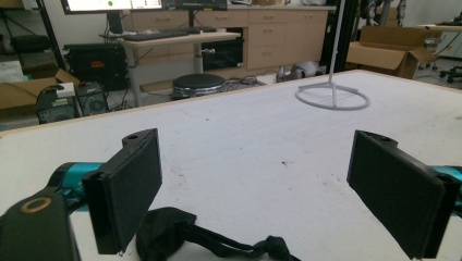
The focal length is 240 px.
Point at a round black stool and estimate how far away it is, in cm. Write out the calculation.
Position in the image: (196, 84)
Edge pixels: (173, 88), (225, 80)
Size in the image = √((225 − 173)² + (88 − 80)²) = 53 px
True size ≈ 30.5 cm
Depth = focal length × true size ÷ size in the image = 240 × 30.5 ÷ 53 = 138.1 cm
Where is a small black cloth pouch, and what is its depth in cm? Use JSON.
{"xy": [167, 227], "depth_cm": 17.5}
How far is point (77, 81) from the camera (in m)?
2.025
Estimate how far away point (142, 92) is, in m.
1.870
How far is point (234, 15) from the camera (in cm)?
261.0
